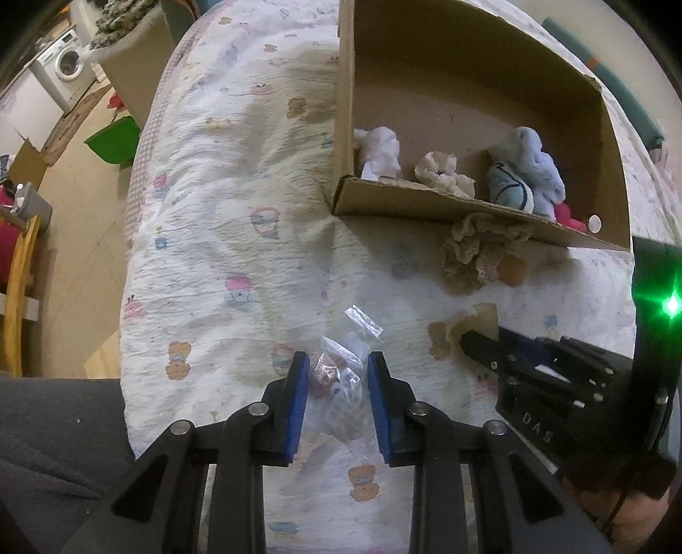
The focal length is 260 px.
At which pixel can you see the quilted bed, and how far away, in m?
(221, 205), 0.176 m

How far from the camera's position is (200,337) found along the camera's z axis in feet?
0.539

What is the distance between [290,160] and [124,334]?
0.197 meters

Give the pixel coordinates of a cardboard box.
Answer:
(426, 205)

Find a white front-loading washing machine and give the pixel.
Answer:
(63, 63)

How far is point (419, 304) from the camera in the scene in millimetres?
181

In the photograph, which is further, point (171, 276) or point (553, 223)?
point (171, 276)

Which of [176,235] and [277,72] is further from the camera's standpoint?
[277,72]

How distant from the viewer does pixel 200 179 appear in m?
0.181

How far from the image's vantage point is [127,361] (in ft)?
0.475

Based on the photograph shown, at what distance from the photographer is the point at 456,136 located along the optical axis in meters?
0.201

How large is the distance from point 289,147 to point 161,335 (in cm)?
18.5

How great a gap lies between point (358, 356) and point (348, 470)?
3.17 inches

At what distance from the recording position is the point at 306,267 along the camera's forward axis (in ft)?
0.554

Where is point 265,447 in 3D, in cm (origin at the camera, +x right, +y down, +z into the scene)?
(-2.2, 4.7, 6.6)

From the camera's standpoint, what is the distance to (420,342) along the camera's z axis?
0.175 meters

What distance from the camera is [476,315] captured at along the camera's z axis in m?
0.183

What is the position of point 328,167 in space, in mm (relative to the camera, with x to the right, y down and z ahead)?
(-8, -100, 198)
